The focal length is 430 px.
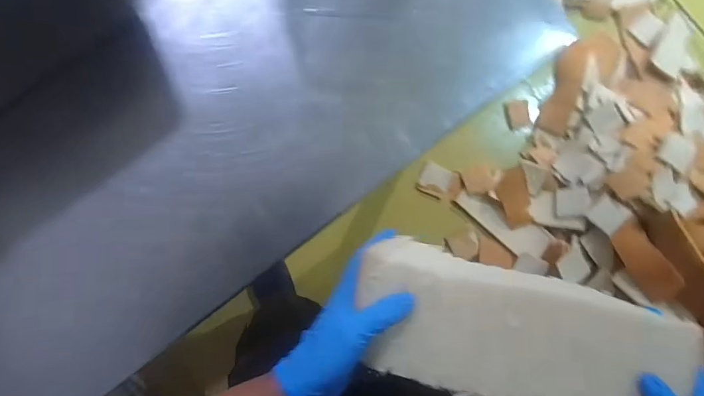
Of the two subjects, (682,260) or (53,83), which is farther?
(682,260)

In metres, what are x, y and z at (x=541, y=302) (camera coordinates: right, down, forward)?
(0.162, 0.089, 0.348)

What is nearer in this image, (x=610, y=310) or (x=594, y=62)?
(x=610, y=310)

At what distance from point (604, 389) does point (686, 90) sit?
1.49 metres

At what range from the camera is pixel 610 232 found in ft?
4.19

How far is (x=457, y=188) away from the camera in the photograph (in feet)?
4.61

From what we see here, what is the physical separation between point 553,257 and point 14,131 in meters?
1.32

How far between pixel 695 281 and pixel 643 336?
1.04m

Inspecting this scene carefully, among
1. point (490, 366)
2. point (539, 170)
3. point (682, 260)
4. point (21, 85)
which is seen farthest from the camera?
point (539, 170)

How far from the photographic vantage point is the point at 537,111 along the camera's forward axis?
149.5cm

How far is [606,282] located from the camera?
129.9 centimetres

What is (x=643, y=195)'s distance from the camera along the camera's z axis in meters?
1.26

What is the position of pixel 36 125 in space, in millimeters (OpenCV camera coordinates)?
(-358, -81, 529)

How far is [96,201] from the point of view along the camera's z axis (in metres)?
0.51

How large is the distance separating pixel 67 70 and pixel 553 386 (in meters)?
0.61

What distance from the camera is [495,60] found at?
0.56 meters

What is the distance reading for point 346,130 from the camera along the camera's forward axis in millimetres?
588

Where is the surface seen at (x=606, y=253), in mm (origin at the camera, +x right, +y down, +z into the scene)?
(810, 175, 1292)

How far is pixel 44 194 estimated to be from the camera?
0.55 m

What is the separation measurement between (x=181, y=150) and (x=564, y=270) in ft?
3.89

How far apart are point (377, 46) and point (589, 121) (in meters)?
1.14

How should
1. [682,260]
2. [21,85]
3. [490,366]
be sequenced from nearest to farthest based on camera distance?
[490,366] < [21,85] < [682,260]

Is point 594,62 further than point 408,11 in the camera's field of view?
Yes
